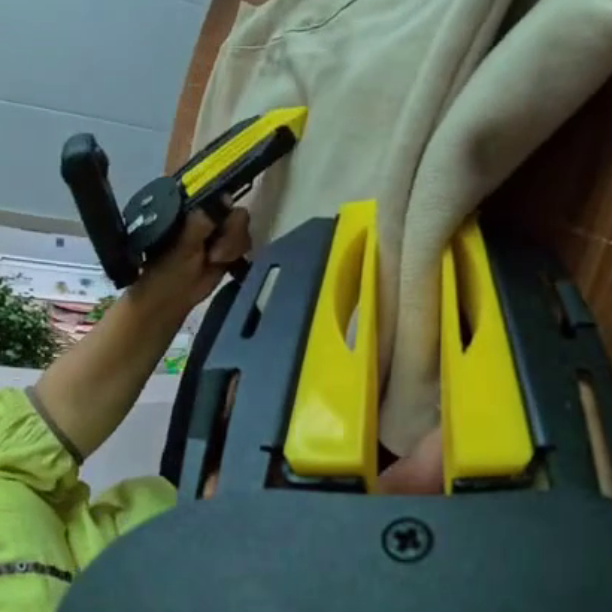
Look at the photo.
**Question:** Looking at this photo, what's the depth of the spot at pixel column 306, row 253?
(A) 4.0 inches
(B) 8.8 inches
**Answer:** (A)

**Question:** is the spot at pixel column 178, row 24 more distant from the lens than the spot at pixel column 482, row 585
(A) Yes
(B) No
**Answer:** (A)

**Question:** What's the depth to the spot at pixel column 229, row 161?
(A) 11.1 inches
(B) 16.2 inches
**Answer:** (A)

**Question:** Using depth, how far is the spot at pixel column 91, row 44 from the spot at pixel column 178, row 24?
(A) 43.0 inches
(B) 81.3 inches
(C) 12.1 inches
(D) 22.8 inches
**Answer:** (C)

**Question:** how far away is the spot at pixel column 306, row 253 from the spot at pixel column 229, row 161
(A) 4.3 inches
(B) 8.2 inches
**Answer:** (B)

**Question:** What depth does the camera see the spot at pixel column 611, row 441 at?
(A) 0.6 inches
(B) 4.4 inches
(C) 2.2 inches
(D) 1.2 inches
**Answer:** (C)

